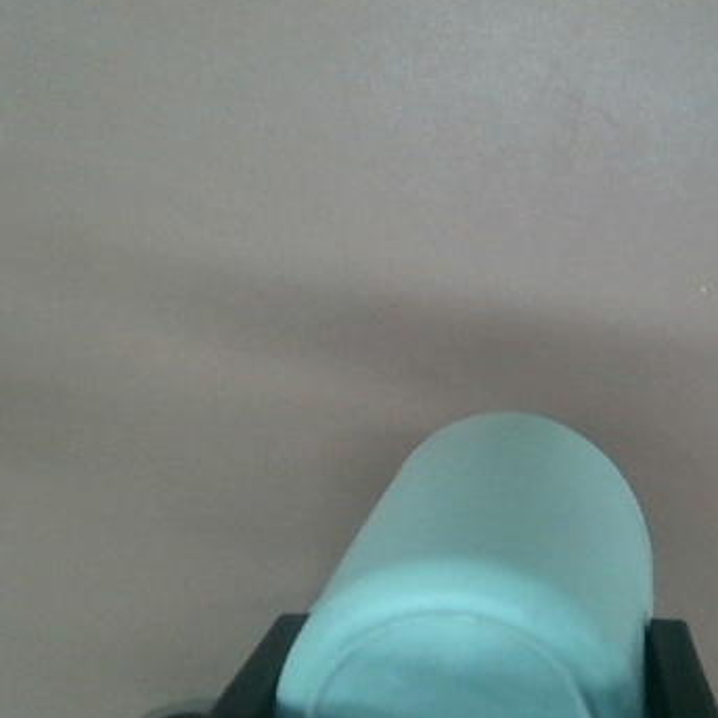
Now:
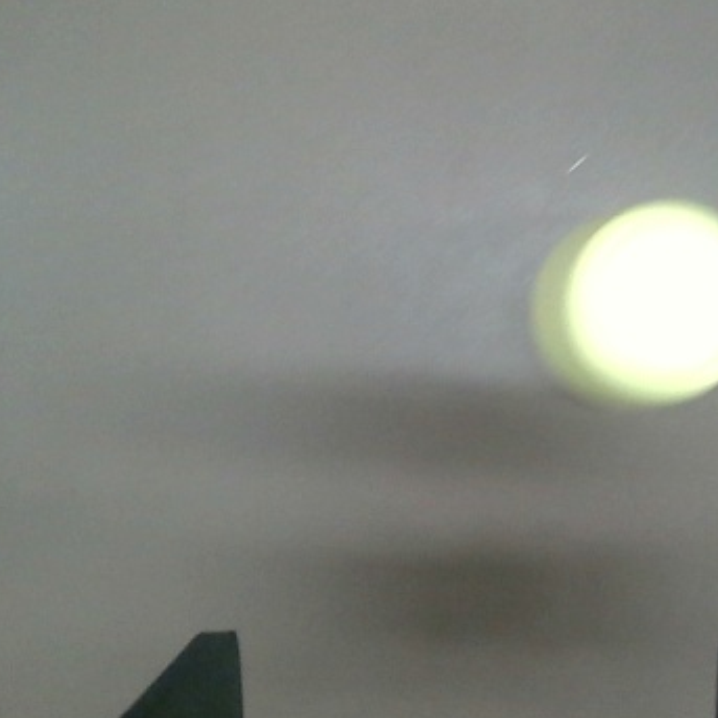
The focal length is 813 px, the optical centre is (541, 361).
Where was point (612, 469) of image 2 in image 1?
[523, 4]
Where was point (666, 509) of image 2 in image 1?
[568, 45]
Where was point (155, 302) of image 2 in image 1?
out of view
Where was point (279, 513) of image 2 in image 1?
[232, 18]
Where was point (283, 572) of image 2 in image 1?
[234, 72]
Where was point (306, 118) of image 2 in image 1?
out of view
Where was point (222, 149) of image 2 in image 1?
out of view
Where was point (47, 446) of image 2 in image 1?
out of view
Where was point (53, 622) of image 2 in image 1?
[38, 101]
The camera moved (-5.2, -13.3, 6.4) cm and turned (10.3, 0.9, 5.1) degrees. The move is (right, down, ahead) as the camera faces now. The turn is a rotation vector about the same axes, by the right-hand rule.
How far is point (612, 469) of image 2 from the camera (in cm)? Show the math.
Match in image 1: (523, 4)
Lens distortion: small
Without the rotation = (523, 4) rotated by (-10.3, -0.9, -5.1) degrees = (488, 170)
Shift in y = 170 − 469 = -299 px
Pixels from centre = 170 − 361 = -191 px
Depth = (focal length × move down − pixels from centre × move ahead) / shift = (813 × (-13.3) − (-191) × 6.4) / (-299) = (-10812.9 − (-1222.4)) / (-299) = -9590.5 / (-299) = 32.1 cm
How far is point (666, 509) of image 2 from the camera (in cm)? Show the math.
Match in image 1: (568, 45)
Lens distortion: small
Without the rotation = (568, 45) rotated by (-10.3, -0.9, -5.1) degrees = (534, 203)
Shift in y = 203 − 509 = -306 px
Pixels from centre = 203 − 361 = -158 px
Depth = (focal length × move down − pixels from centre × move ahead) / shift = (813 × (-13.3) − (-158) × 6.4) / (-306) = (-10812.9 − (-1011.2)) / (-306) = -9801.7 / (-306) = 32.0 cm
